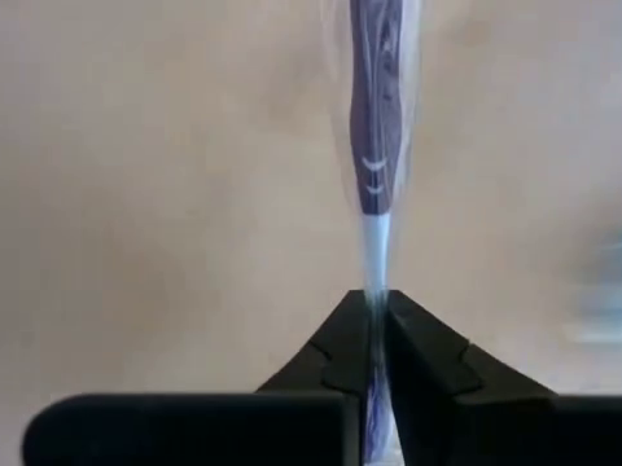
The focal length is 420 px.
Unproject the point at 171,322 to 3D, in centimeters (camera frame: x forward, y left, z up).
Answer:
(13.5, 4.4, -2.9)

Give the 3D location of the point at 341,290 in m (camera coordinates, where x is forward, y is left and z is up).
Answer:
(0.166, -0.012, -0.023)

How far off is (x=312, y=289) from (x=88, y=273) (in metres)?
0.07

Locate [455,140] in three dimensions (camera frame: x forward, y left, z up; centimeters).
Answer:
(19.5, -6.8, 4.4)

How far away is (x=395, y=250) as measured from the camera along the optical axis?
0.587 feet

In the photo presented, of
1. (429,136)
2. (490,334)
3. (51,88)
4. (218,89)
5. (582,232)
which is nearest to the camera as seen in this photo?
(51,88)

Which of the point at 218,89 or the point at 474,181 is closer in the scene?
the point at 218,89

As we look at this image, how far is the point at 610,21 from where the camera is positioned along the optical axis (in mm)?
262

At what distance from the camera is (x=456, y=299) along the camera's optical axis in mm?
198

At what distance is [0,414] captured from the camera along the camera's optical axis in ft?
0.38

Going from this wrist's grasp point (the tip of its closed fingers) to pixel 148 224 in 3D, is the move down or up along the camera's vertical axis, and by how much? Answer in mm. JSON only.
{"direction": "up", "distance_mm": 22}

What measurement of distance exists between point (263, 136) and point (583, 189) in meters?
0.21

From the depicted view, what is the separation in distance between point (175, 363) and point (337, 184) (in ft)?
0.28

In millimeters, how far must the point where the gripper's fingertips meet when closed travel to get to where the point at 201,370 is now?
66

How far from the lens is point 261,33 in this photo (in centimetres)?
14.7

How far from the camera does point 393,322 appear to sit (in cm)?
8.6

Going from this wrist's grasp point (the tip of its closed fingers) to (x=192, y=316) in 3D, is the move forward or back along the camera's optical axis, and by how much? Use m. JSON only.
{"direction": "forward", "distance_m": 0.030}

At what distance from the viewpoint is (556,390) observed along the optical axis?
244 mm

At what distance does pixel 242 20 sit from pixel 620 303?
30.0 centimetres

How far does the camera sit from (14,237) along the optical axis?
11.5cm

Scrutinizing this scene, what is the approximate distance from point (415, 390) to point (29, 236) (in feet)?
0.35

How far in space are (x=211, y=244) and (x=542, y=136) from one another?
194 millimetres

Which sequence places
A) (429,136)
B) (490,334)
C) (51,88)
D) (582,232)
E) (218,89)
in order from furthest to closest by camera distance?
(582,232), (490,334), (429,136), (218,89), (51,88)

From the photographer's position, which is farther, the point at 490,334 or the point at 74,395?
the point at 490,334

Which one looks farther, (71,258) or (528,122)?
(528,122)

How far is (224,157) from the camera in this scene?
5.58 inches

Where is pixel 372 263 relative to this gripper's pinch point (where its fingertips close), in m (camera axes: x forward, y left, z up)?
(0.064, -0.009, 0.006)
